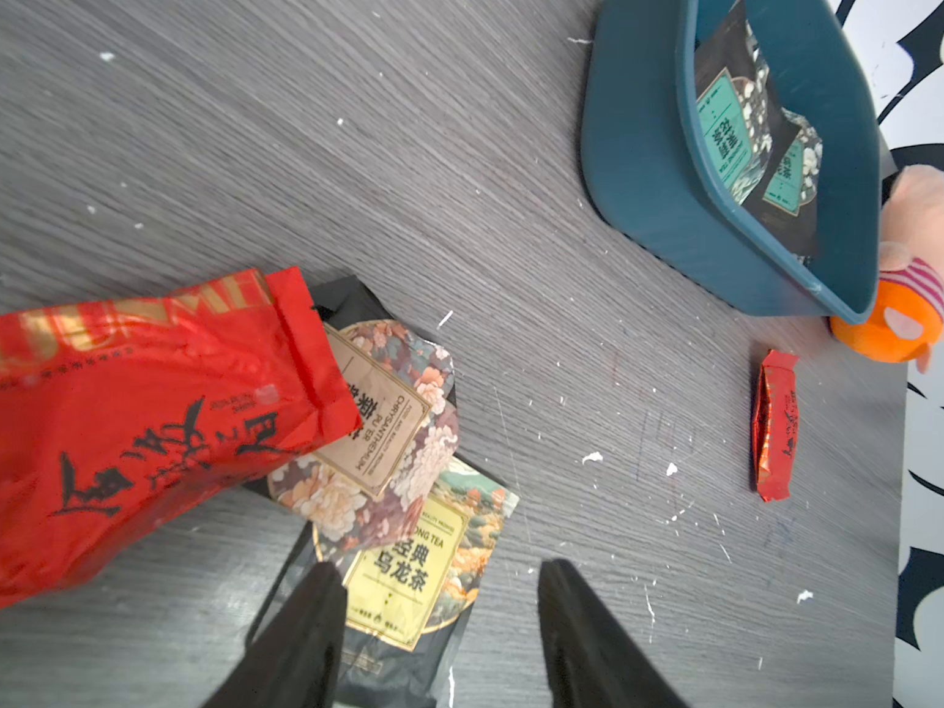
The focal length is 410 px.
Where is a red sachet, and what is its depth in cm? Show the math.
Position in the image: (90, 414)
Endpoints: (67, 306), (131, 542)
Apparent size = √((131 - 67)² + (542 - 306)²) = 245 px
Real size ≈ 5.3 cm
Depth = focal length × real size / apparent size = 410 × 5.3 / 245 = 8.9 cm
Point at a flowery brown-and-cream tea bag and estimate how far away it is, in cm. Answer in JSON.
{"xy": [360, 485], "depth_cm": 14.5}
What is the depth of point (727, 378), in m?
0.299
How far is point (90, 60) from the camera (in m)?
0.116
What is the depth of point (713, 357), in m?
0.290
